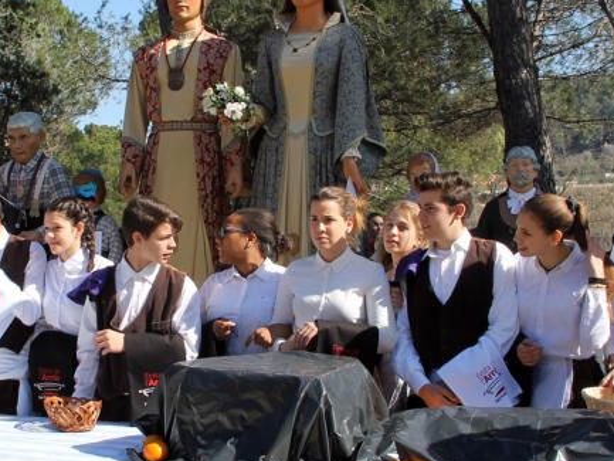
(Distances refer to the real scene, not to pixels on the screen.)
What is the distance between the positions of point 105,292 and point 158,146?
1693mm

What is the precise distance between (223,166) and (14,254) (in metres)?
1.51

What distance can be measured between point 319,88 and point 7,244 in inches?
68.6

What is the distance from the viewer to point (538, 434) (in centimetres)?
289

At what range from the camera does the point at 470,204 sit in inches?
170

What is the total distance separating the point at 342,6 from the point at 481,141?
7047mm

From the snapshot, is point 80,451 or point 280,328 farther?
point 280,328

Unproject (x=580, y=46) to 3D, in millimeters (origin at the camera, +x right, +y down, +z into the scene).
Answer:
(2675, -1811, 11482)

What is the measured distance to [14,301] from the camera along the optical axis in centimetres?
415

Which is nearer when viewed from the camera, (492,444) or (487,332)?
(492,444)

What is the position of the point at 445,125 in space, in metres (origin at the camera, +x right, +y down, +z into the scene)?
(1.31, -1.00, 10.99)

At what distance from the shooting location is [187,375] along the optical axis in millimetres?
3047

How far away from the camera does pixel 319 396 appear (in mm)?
2913

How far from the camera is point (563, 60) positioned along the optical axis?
1166cm

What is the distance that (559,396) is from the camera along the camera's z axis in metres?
3.90

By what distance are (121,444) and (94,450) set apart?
11cm

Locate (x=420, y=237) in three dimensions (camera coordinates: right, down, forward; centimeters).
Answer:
(43, 3, 436)

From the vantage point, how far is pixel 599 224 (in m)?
21.1

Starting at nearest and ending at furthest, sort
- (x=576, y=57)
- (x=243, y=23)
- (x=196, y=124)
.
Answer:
(x=196, y=124), (x=243, y=23), (x=576, y=57)

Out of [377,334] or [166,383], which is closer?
[166,383]

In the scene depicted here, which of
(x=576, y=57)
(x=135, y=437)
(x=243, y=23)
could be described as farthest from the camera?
(x=576, y=57)

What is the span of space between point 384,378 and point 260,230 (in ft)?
2.35

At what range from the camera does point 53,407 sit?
11.5ft
